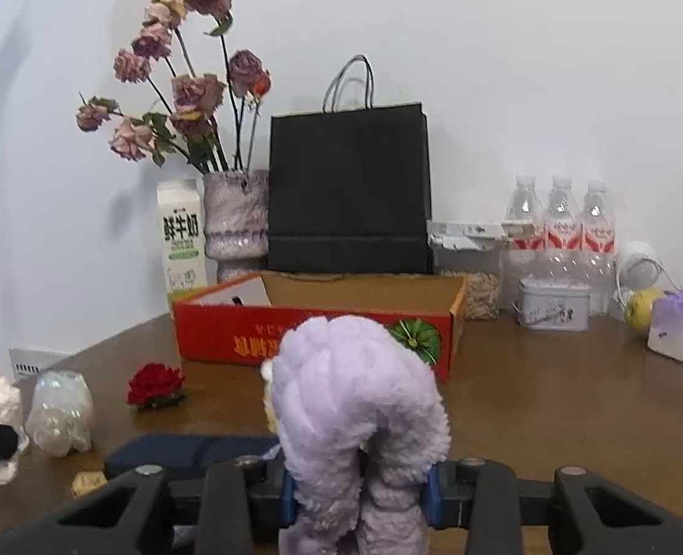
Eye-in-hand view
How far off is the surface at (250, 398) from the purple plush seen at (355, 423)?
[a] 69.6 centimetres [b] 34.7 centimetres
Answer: b
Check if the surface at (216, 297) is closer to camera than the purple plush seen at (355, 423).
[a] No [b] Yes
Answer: a
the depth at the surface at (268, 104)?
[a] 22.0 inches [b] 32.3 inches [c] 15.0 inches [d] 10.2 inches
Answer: b
